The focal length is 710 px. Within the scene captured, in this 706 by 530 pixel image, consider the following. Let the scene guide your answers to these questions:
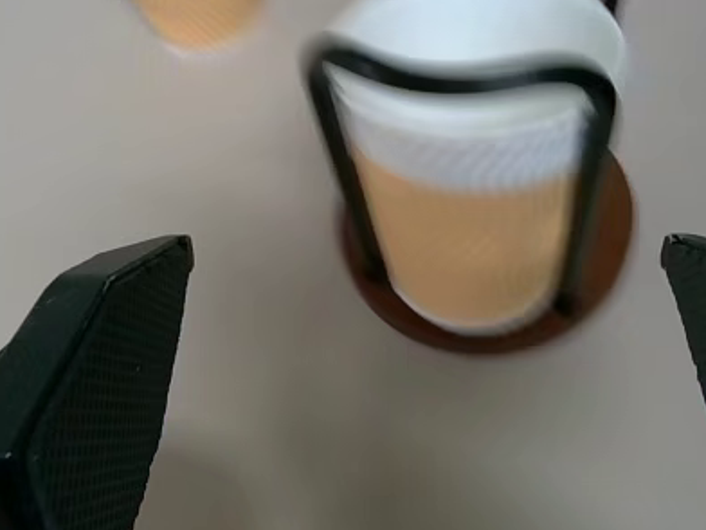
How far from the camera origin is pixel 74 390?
6.7 cm

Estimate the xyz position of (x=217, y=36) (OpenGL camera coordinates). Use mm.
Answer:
(-62, 105, -317)

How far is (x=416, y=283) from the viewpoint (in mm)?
214

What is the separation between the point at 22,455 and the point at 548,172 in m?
0.13

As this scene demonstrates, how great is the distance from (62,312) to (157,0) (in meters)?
0.26

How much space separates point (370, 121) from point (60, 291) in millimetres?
98

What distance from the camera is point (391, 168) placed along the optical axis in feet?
0.57

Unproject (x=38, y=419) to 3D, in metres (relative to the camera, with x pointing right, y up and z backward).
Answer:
(-0.027, -0.013, -0.062)

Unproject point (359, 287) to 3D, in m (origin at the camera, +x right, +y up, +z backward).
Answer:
(0.002, -0.007, -0.251)

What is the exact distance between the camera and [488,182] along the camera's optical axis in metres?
0.17

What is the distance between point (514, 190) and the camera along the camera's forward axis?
168 millimetres

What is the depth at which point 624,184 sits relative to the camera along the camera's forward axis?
0.25 meters

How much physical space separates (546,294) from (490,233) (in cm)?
4.7

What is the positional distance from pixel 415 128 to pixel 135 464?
9.9 cm

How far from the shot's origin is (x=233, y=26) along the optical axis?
317 mm

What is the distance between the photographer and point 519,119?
0.15 metres

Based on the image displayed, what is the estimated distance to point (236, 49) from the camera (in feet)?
1.05
